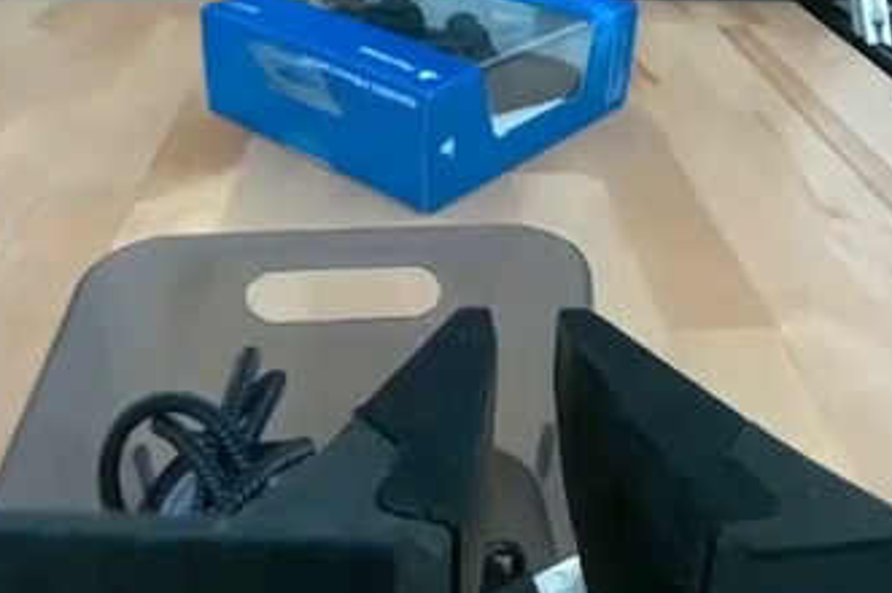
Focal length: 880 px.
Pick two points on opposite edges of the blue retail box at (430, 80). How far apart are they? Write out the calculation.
Actual size ≈ 22.4 cm
Endpoints: (203, 21), (589, 122)
Size in pixels = √((589 - 203)² + (122 - 21)²) = 399 px
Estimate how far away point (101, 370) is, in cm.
23.0
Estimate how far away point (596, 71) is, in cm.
49.4
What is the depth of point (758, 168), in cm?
48.0
